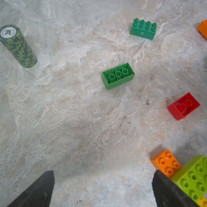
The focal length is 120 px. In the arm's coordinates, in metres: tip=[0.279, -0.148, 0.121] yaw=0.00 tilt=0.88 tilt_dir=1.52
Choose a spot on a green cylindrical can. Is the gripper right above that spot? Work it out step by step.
Green cylindrical can: at (17, 46)
Spot straight below the gripper: (99, 168)
Gap right in the image ≈ -0.155 m
Gap up in the image ≈ 0.193 m
Image right, in the arm's axes = (cos(yaw), sin(yaw)) = (cos(0.00), sin(0.00)) = (1.000, 0.000)
Image up, in the arm's axes = (-sin(yaw), cos(yaw)) = (0.000, 1.000)
Move = gap right * image right + gap up * image up = -0.155 * (1.000, 0.000) + 0.193 * (0.000, 1.000) = (-0.155, 0.193) m
New position = tip + move = (0.279, -0.148) + (-0.155, 0.193) = (0.124, 0.045) m
Distance to move = sqrt((-0.155)^2 + 0.193^2) = 0.248 m
Lined up (within 0.02 m)? 0.248 >= 0.02, so no
